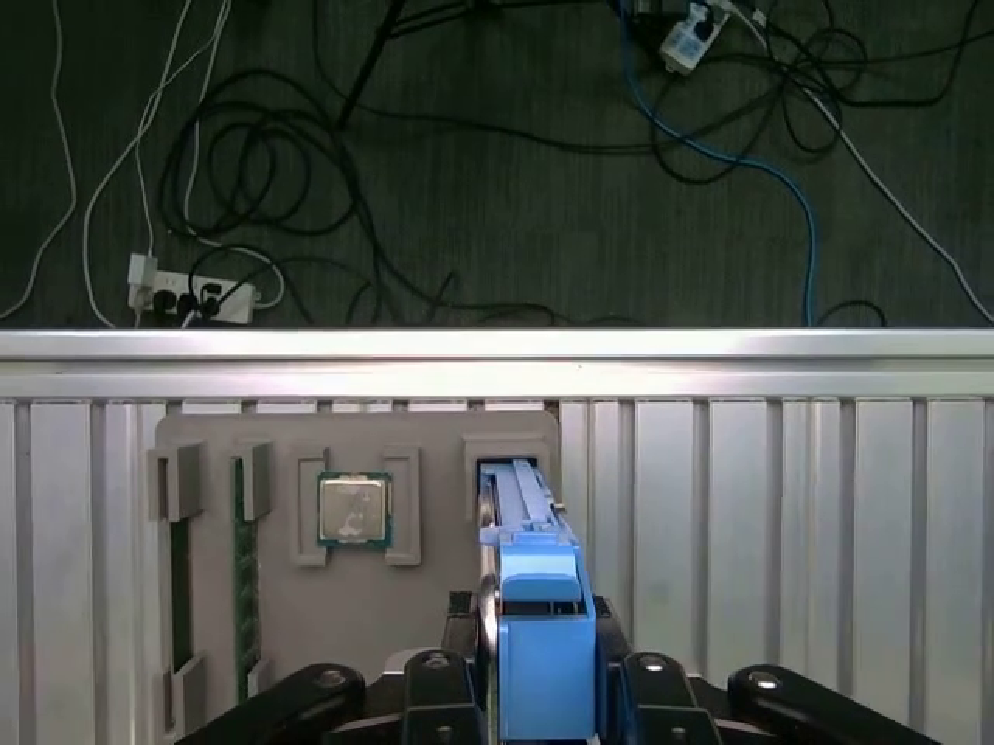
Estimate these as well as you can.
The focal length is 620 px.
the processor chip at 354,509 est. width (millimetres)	37
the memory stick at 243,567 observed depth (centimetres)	29.8
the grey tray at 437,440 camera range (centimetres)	31.8
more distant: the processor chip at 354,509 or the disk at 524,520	processor chip
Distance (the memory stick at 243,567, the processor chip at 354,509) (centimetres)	6.0
